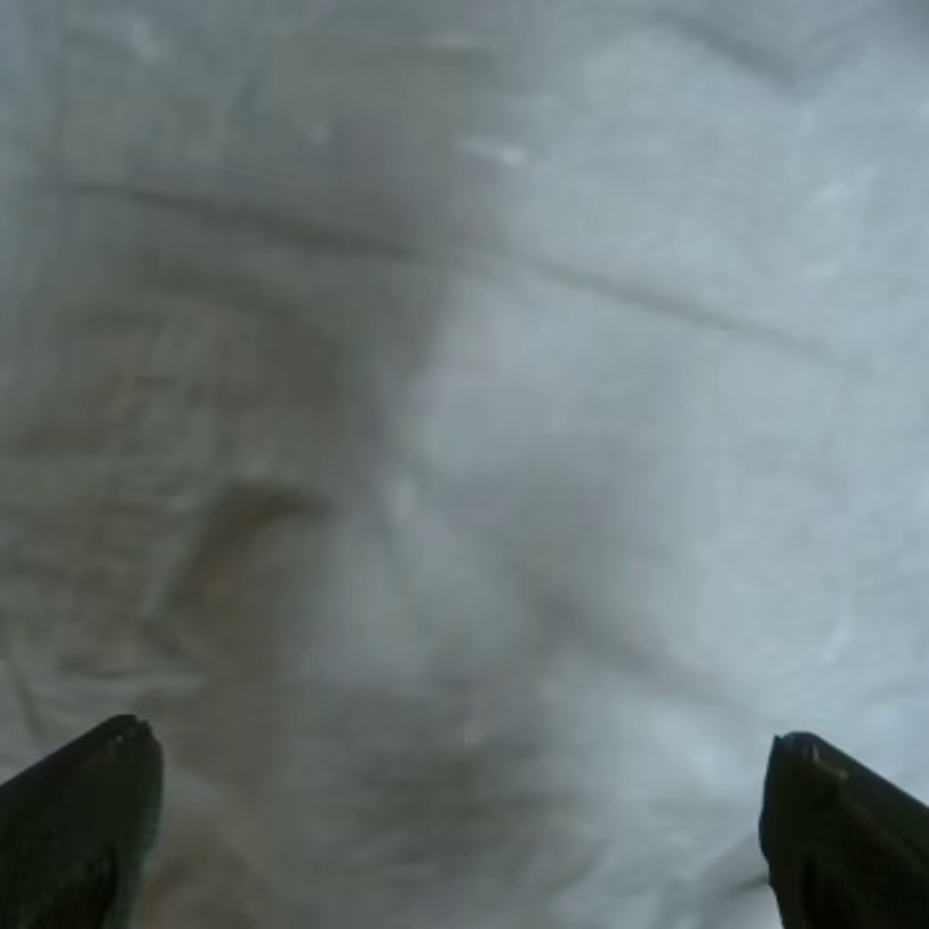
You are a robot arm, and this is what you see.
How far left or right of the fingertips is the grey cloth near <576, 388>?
right: 2.4 cm
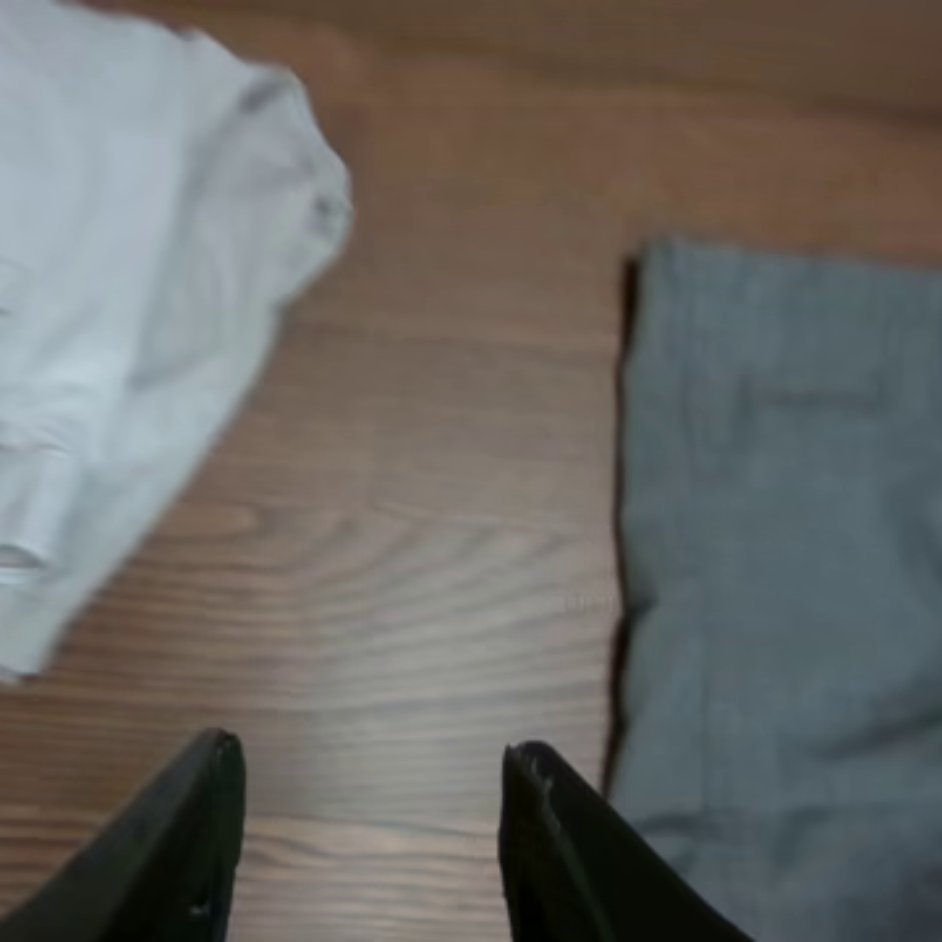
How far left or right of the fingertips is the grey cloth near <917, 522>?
right: 25.7 cm
